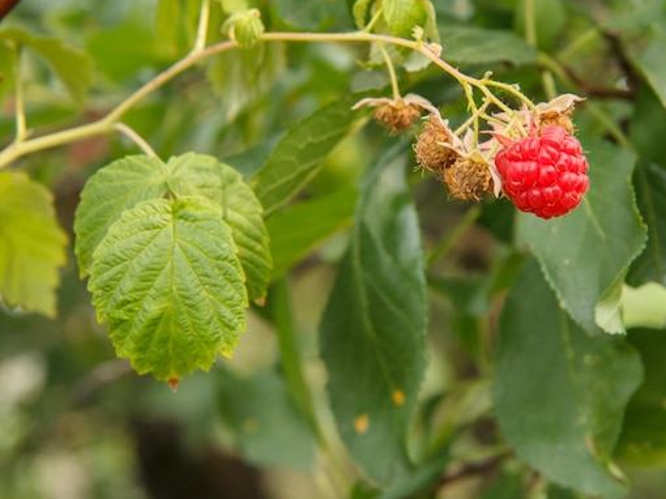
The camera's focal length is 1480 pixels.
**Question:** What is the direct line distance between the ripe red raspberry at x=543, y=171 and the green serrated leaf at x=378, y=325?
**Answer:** As the crow flies, the ripe red raspberry at x=543, y=171 to the green serrated leaf at x=378, y=325 is 9 cm.

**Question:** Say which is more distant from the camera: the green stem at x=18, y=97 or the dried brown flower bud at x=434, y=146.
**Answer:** As for the green stem at x=18, y=97 and the dried brown flower bud at x=434, y=146, the farther away is the green stem.

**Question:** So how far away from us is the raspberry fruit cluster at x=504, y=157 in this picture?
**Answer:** The z-distance from the camera to the raspberry fruit cluster at x=504, y=157 is 28 cm.

